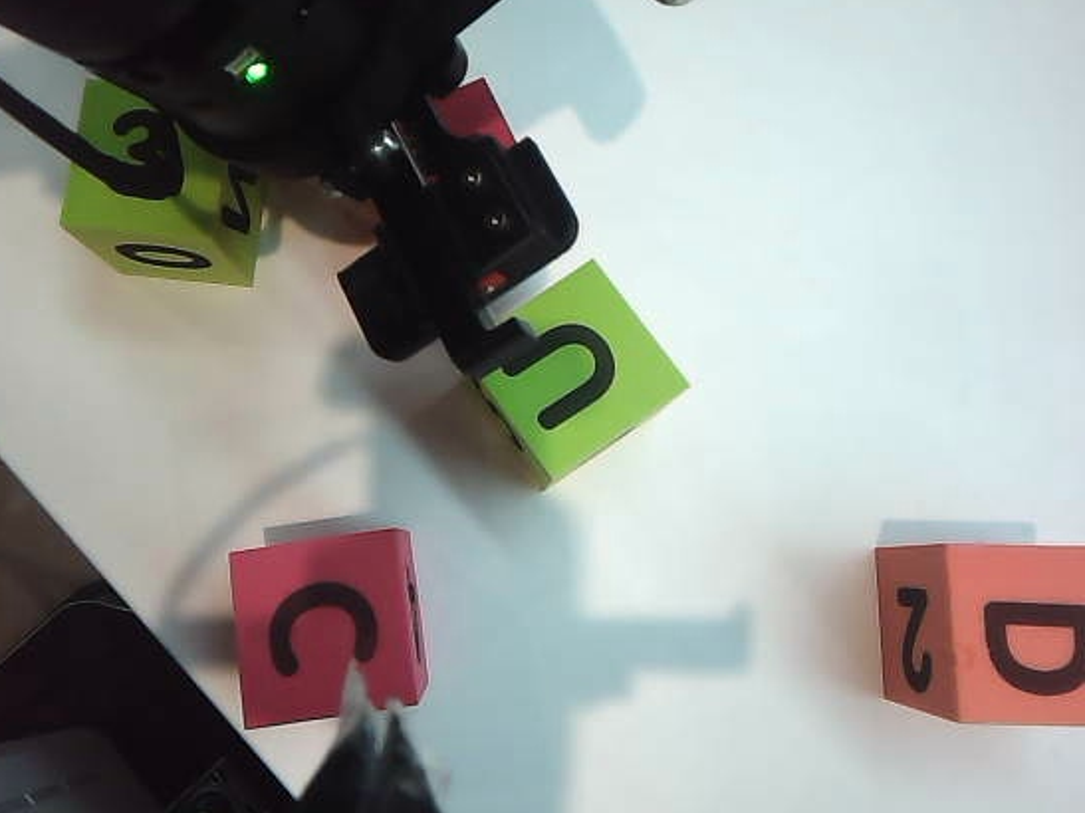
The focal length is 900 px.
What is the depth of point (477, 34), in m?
0.353
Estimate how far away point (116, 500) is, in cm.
32.3
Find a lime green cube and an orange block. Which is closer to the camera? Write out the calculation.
Lime green cube: pixel (197, 234), depth ≈ 28.8 cm
Orange block: pixel (980, 621), depth ≈ 25.9 cm
Compare the depths: 25.9 < 28.8
Answer: orange block
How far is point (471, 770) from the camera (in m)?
0.303
